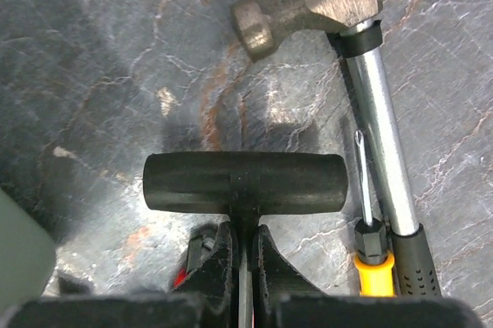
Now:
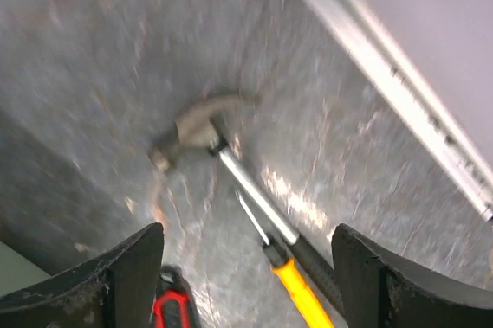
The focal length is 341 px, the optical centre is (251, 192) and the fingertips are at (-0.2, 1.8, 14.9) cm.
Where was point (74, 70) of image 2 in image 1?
out of view
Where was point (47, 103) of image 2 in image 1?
out of view
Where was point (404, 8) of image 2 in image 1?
out of view
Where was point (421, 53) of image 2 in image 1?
out of view
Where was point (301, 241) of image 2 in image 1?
[421, 235]
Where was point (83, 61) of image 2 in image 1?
out of view
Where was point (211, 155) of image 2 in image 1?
[337, 48]
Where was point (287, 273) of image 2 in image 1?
[380, 274]
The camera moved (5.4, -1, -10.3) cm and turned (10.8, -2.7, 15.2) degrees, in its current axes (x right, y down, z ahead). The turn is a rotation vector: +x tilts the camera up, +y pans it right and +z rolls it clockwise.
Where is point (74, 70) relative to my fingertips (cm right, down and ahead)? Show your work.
In image 1: out of view, so can't triangulate
Estimated depth ≈ 21.4 cm
Right of the camera ≈ -11.2 cm
Down from the camera ≈ -7.8 cm
Offset = (right, down, depth) - fingertips = (-11.2, -7.8, 21.4) - (-0.2, 1.8, 14.9) = (-11.0, -9.6, 6.5) cm
Between the fingers? no
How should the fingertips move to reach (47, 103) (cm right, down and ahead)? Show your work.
In image 1: out of view, so can't triangulate
Estimated depth ≈ 21.7 cm
Right of the camera ≈ -13.2 cm
Down from the camera ≈ -5.8 cm
Offset = (right, down, depth) - fingertips = (-13.2, -5.8, 21.7) - (-0.2, 1.8, 14.9) = (-13.0, -7.6, 6.8) cm
Between the fingers? no
